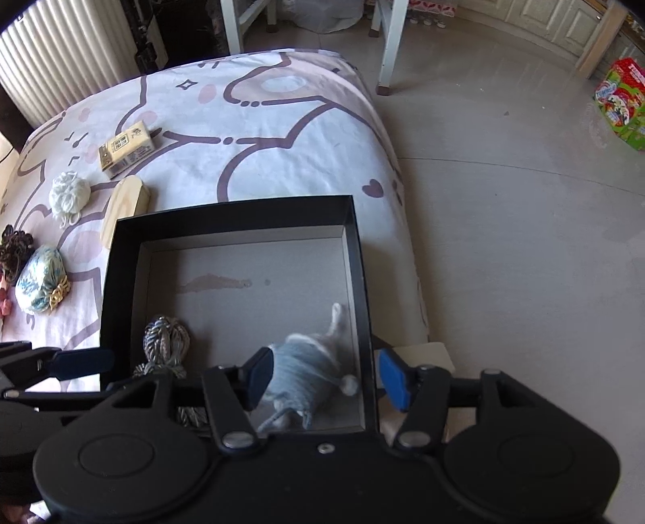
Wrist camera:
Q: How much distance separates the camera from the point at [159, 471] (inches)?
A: It's 1.6in away.
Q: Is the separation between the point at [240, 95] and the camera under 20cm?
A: No.
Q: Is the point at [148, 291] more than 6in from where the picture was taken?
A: Yes.
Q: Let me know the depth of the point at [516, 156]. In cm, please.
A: Roughly 57.3cm from the viewpoint.
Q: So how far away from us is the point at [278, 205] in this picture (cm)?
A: Approximately 22.3cm.
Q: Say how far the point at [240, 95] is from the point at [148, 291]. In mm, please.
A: roughly 294mm
